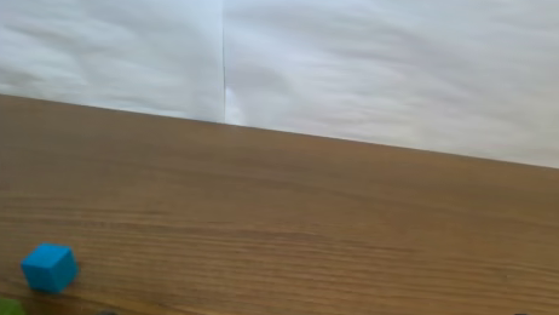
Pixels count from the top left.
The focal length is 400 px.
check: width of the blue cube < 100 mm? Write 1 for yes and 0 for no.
1
